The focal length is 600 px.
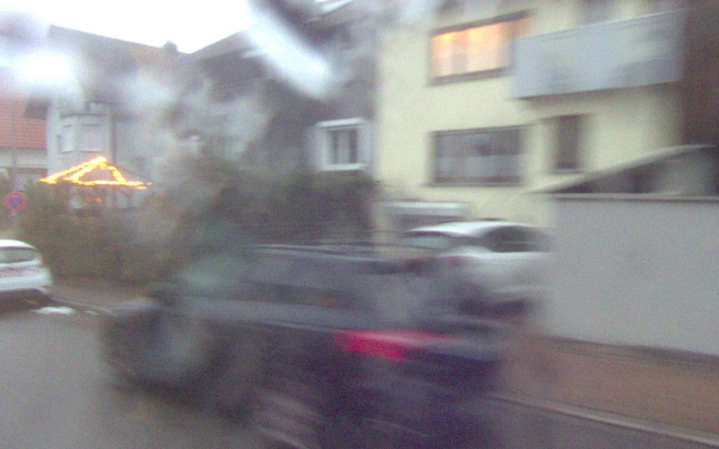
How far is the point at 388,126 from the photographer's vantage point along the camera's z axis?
16.3 metres

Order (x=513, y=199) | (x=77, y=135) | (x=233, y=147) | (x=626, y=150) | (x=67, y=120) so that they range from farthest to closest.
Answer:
1. (x=67, y=120)
2. (x=77, y=135)
3. (x=233, y=147)
4. (x=513, y=199)
5. (x=626, y=150)

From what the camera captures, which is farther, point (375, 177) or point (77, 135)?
point (77, 135)

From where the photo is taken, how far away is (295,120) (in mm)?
18603

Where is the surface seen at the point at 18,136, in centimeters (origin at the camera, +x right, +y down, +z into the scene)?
(-2274, -578, 4377)

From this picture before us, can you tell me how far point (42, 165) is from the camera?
4394 centimetres

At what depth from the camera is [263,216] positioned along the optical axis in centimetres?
1413

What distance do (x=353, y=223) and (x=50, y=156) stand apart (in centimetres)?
2728

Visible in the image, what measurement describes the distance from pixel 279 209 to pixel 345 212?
7.32 feet

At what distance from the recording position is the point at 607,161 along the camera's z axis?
1060 cm

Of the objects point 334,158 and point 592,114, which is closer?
point 592,114

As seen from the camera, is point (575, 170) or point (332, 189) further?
point (332, 189)

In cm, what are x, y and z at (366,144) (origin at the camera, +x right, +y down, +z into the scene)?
(22, -218, 1689)

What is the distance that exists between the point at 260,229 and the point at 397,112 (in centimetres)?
486

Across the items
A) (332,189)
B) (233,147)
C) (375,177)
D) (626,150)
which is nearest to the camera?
(626,150)

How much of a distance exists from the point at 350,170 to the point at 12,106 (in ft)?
121

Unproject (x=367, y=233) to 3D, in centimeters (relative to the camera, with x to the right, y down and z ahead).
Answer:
(28, 25, 1640)

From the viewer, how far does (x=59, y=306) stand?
45.8 feet

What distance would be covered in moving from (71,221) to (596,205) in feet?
53.3

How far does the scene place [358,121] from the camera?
1702 centimetres

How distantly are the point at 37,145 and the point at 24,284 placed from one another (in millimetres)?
34191

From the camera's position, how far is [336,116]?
17.7 meters

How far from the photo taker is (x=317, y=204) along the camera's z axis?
1508cm
